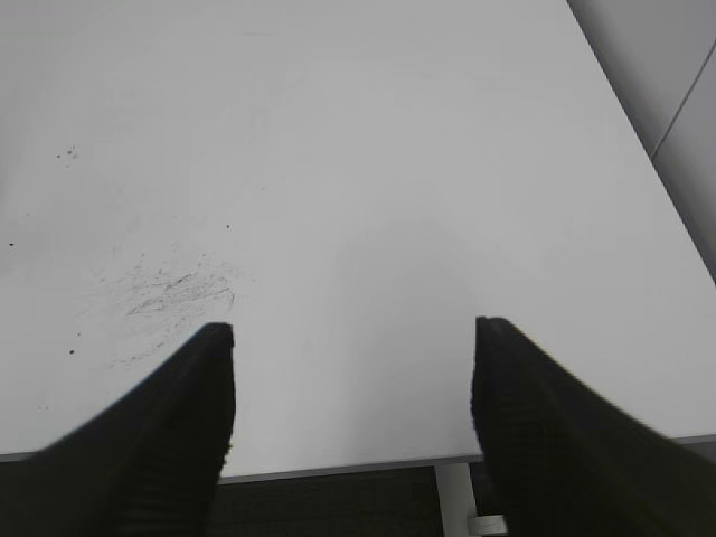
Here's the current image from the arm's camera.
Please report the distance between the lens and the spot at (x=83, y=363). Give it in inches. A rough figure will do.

14 in

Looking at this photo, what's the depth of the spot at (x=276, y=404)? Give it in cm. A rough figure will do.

34 cm

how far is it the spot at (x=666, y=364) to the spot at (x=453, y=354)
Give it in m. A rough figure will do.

0.13 m

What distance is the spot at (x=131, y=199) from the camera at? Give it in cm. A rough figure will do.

44 cm

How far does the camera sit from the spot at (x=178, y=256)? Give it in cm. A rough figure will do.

40 cm

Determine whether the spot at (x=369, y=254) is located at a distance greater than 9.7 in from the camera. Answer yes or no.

yes

